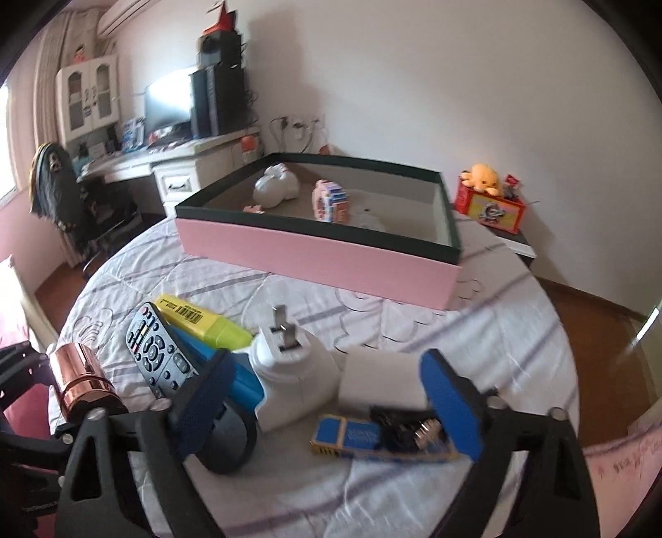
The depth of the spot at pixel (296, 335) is 122 mm.
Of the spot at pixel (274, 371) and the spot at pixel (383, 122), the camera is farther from the spot at pixel (383, 122).
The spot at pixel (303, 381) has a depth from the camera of 117 mm.
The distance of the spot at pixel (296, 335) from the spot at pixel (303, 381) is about 23 mm.
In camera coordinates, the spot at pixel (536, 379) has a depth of 138 mm.
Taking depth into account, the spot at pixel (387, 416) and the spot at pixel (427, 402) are 24 mm apart.
